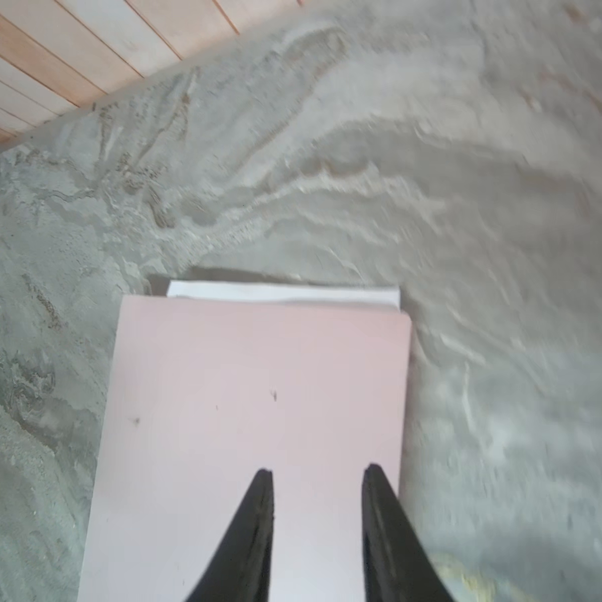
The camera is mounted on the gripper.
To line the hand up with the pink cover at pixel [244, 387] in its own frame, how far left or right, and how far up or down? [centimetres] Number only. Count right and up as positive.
[-3.9, -5.9]
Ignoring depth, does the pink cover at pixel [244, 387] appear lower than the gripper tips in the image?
no
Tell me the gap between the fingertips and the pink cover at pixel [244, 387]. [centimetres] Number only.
12.8
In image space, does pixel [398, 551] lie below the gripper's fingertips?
yes
